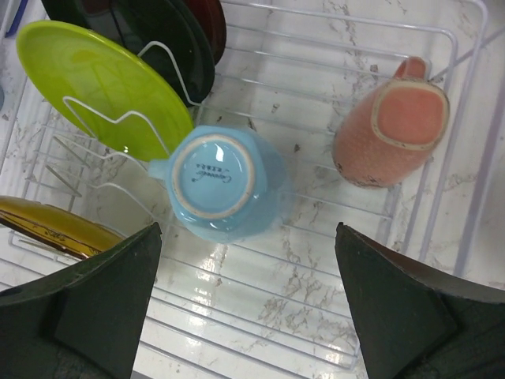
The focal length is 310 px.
Input: I need the width of the light-blue mug.
Output: about 6.9 cm
Input: How far does the camera sit from the dish seen at (67, 59)?
Output: about 22.5 cm
Input: What's the z-distance of the light-blue mug from the camera?
Output: about 17.0 cm
Input: What is the Euclidean distance between the light-blue mug seen at (225, 177) and the dish seen at (67, 59)?
Output: about 16.0 cm
